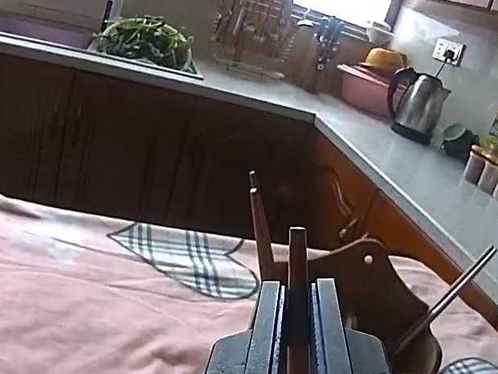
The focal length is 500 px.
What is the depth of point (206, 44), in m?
1.795
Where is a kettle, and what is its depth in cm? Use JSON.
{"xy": [416, 117], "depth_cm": 160.7}
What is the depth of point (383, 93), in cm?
175.0
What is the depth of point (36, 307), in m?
0.420
